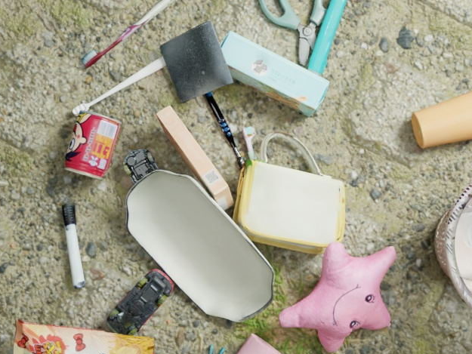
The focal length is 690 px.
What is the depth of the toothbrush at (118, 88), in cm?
108.0
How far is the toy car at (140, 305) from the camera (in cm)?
104.8
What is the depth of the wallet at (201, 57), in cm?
104.3
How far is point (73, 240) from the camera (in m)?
1.053
